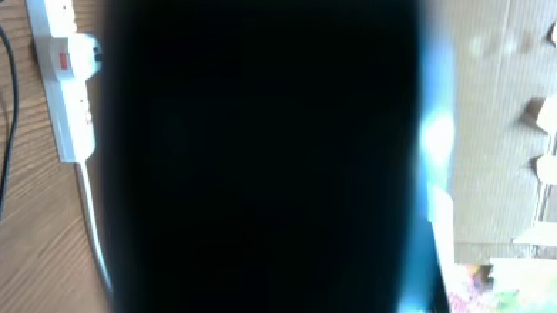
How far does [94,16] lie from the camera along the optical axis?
63.7cm

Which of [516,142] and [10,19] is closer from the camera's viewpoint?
[10,19]

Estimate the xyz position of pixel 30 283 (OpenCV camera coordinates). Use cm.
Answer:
(-27.2, 14.0, 47.9)

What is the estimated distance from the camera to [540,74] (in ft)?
2.838

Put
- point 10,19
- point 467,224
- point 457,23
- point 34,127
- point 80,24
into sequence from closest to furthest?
point 10,19, point 34,127, point 80,24, point 457,23, point 467,224

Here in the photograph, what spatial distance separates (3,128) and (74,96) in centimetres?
10.6

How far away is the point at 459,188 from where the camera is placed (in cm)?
94.4

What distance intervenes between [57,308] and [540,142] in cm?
86.8

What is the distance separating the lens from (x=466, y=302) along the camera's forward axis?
103.1 cm

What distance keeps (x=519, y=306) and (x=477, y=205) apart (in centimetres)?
26.8

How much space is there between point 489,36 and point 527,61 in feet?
0.273

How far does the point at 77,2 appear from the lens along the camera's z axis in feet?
1.948

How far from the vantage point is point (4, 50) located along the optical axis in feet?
1.473

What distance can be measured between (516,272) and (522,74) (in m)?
0.415

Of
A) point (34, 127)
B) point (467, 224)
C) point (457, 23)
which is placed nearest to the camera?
point (34, 127)

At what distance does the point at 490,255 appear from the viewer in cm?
98.6

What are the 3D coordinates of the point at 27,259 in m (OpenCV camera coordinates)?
(-0.273, 0.112, 0.478)

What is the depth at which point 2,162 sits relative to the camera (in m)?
0.441

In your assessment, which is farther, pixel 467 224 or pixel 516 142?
pixel 467 224

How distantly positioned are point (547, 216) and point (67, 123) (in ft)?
2.955

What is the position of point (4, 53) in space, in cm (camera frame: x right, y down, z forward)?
(-27.4, -10.4, 44.9)

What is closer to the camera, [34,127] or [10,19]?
[10,19]

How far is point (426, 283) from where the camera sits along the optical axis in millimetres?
243
